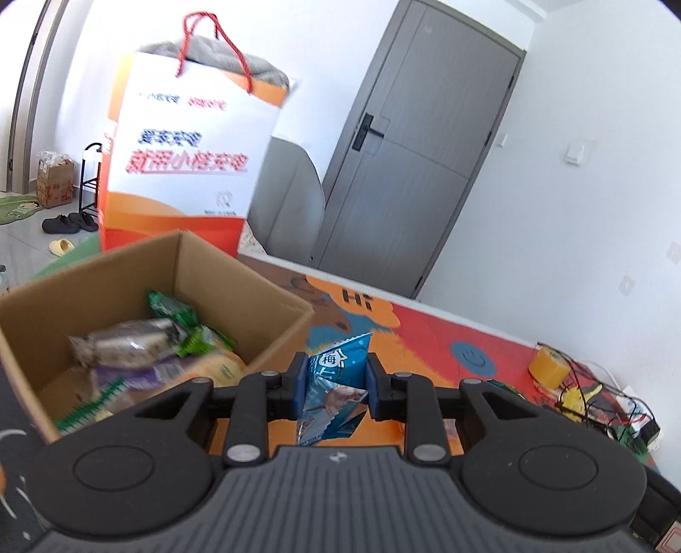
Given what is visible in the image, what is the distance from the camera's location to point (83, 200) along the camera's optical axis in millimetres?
1702

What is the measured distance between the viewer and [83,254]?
1.065 ft

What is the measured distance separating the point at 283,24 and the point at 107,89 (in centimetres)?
127.5

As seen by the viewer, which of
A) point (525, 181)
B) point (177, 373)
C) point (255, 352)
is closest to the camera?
point (177, 373)

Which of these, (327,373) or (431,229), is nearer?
(327,373)

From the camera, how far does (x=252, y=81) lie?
308mm

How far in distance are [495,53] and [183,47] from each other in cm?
201.2

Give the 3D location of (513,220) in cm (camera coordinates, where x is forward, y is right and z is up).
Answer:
(131.3, 83.5, 30.6)

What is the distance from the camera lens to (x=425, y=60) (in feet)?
4.76

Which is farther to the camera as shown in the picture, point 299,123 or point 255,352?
point 299,123

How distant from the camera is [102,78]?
1.36 m

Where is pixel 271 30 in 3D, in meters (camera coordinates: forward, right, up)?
(1.354, -0.372, 1.459)

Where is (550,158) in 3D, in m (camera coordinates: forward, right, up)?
(1.103, 0.962, 0.568)

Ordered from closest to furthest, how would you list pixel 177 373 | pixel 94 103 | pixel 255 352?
1. pixel 177 373
2. pixel 255 352
3. pixel 94 103

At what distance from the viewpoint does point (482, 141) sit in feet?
5.48

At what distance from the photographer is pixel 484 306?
1.37m

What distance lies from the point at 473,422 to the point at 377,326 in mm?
380

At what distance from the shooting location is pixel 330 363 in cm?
12.8

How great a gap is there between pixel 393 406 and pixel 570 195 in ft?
4.25

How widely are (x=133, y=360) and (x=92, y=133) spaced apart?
237.9cm

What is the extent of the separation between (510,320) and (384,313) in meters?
0.92

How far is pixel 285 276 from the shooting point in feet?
1.60

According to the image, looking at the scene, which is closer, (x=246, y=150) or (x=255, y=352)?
(x=255, y=352)
